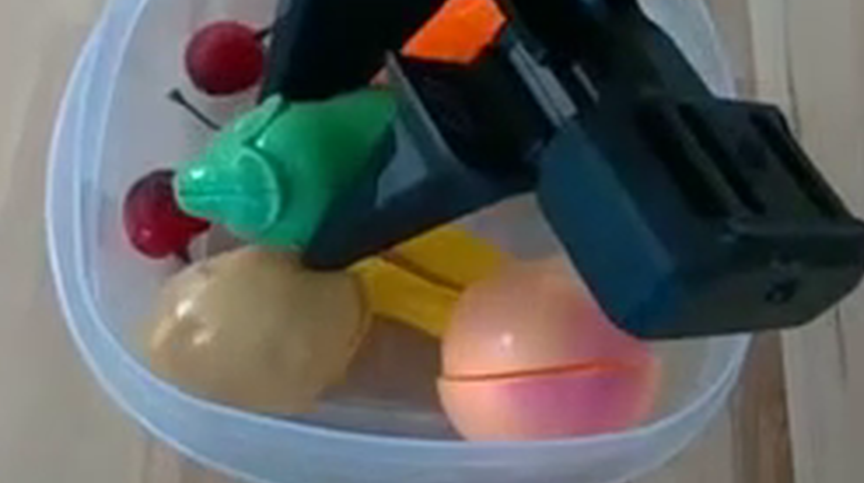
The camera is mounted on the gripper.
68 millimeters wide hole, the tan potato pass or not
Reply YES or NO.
YES.
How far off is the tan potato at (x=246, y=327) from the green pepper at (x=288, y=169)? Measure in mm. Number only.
39
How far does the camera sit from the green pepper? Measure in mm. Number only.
252
